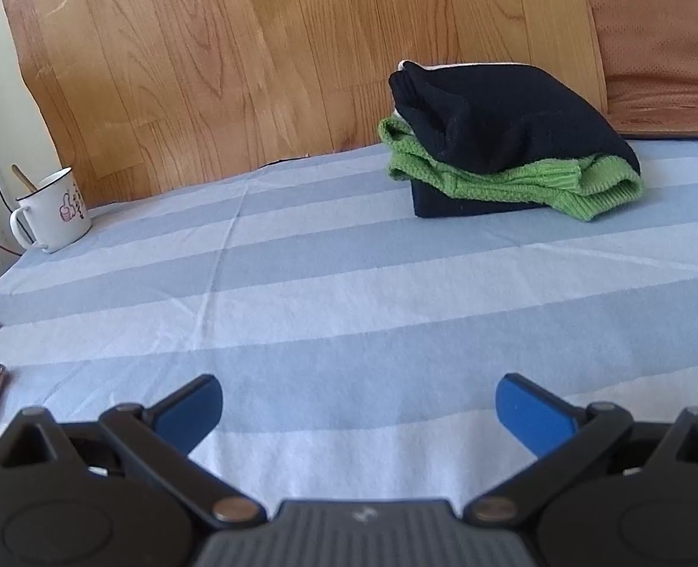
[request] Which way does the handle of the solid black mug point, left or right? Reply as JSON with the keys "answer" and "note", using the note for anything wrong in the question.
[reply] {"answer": "left", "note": "The mug is white with a dark rim and a red design, not solid black."}
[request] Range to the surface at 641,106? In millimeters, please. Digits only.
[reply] 442
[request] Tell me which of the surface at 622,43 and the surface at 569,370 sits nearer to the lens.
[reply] surface at 569,370
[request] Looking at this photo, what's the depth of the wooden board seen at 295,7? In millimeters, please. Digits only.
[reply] 432
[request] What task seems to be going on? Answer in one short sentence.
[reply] The gripper may be about to handle the folded clothes, but it isn't holding anything yet.
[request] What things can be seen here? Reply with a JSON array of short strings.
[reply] ["folded clothes", "mug", "striped cloth", "wood-patterned surface", "gripper"]
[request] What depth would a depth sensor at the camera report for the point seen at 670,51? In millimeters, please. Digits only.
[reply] 410
